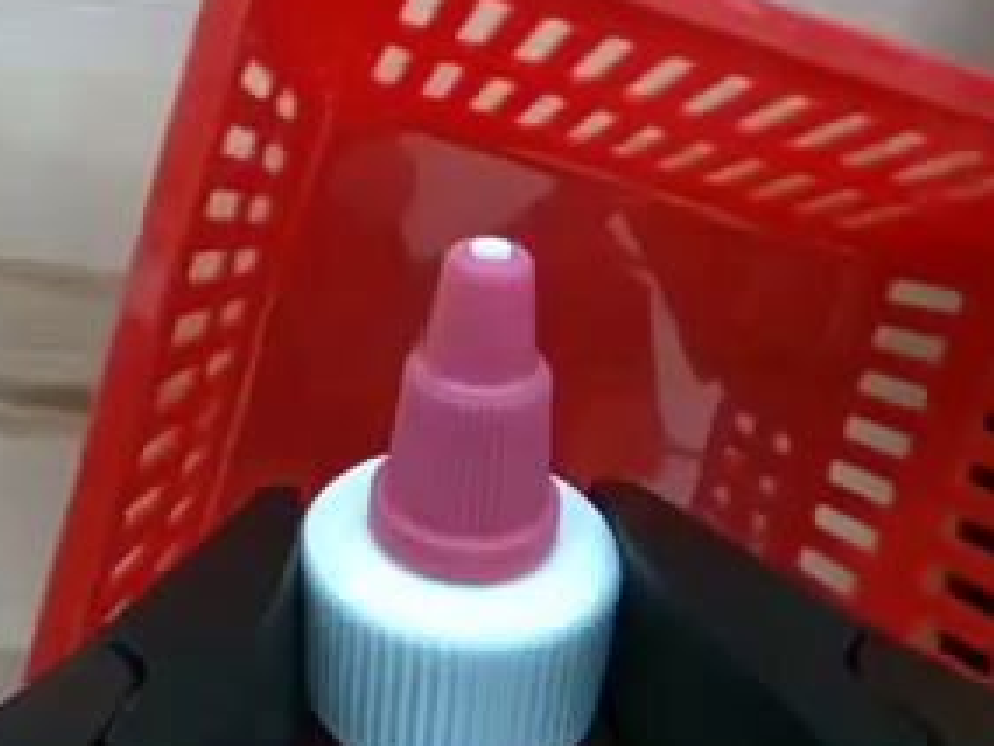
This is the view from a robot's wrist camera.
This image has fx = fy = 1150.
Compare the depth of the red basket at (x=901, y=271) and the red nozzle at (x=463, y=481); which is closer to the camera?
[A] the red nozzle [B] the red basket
[A]
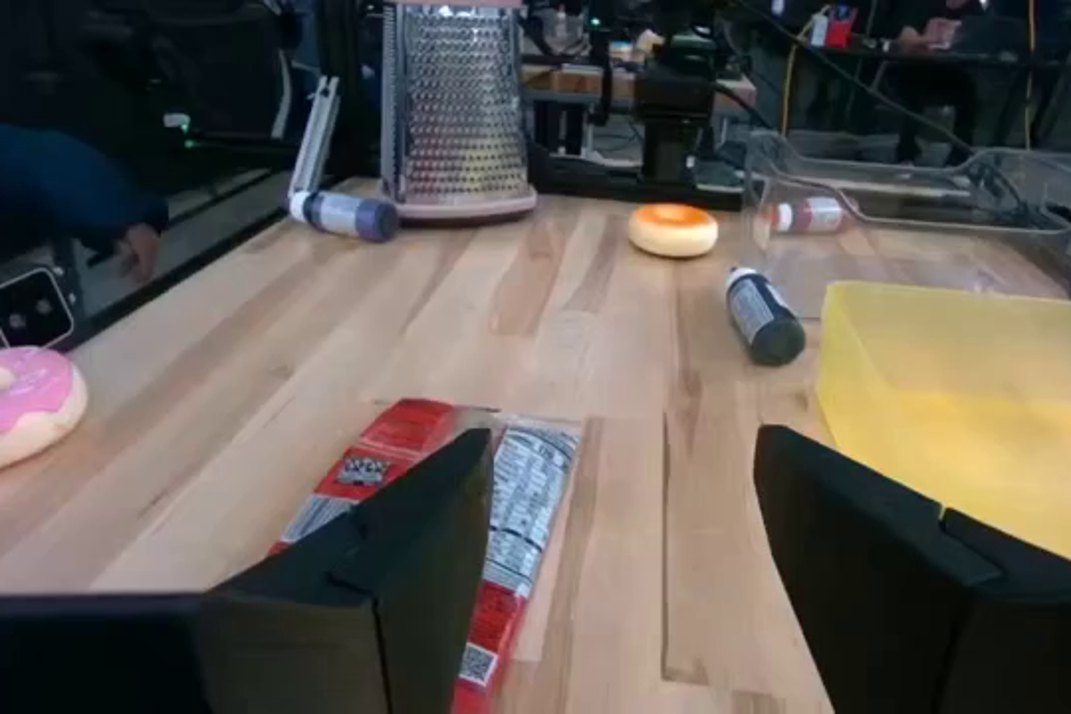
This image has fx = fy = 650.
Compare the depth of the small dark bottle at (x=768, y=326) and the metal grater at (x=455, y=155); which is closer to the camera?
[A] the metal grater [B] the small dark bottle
[B]
